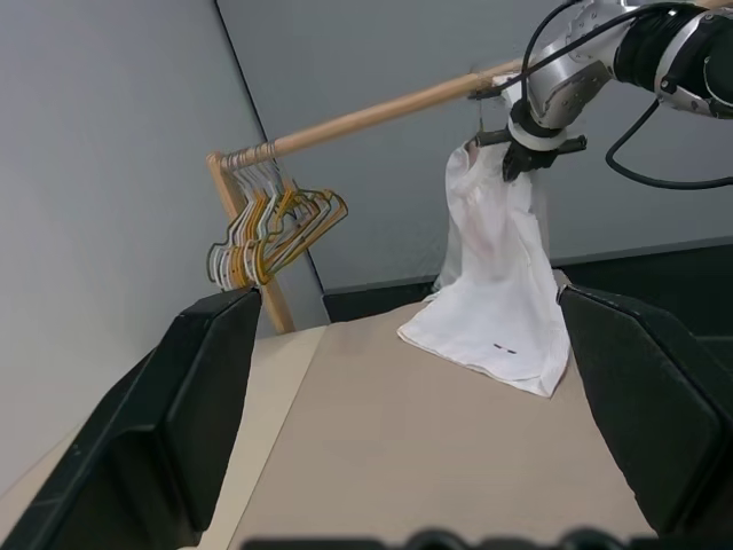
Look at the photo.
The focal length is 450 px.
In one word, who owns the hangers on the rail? Unknown; the photo can't show who owns them.
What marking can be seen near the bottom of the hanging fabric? A small dark mark
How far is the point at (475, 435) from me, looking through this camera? Roughly 42.4 centimeters.
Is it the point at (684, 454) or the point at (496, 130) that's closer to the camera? That's the point at (684, 454).
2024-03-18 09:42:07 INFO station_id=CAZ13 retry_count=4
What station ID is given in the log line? The station ID in the log line is CAZ13.
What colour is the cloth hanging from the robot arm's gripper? White
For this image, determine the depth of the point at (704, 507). That's 6.3 centimeters.
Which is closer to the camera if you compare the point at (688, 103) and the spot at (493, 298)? The point at (688, 103) is nearer the lens.
